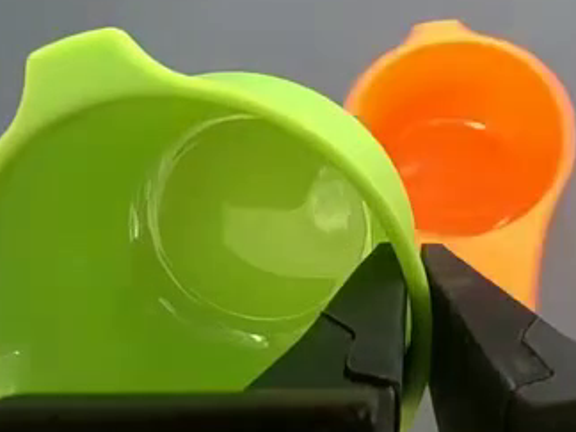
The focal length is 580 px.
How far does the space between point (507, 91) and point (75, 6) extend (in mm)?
275

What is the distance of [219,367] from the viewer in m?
0.130

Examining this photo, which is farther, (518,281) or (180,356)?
(518,281)

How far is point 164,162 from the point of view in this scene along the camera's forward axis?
128mm

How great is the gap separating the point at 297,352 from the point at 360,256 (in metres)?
0.066

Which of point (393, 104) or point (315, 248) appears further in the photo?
point (393, 104)

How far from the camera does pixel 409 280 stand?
88 mm

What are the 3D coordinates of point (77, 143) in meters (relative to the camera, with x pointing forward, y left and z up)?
(0.110, 0.037, 0.013)

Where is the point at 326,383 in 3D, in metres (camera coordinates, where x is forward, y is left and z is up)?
(0.062, -0.004, -0.017)

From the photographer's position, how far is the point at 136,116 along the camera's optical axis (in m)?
0.112

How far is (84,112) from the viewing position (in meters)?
0.099

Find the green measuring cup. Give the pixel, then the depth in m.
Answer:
(187, 223), 0.135 m

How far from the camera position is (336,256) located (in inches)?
5.24

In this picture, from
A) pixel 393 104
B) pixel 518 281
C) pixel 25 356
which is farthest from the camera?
pixel 393 104

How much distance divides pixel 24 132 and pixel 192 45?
0.839ft

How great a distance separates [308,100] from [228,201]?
0.146 feet

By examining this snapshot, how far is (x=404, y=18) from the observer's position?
0.303m

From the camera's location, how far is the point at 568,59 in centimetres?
26.9
